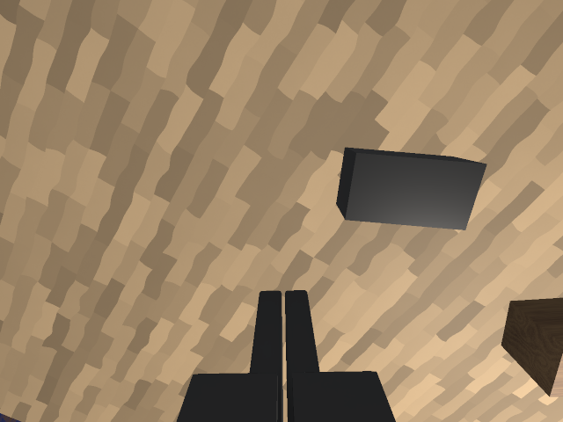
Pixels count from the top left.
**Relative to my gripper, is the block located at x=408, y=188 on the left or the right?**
right

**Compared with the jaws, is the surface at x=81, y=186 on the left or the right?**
left

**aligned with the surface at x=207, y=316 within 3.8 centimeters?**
No

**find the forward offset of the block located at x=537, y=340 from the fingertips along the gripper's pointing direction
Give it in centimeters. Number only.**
5.8

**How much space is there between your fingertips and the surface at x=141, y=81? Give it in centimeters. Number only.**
14.8

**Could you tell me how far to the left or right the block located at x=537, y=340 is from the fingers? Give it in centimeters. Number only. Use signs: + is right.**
16.3

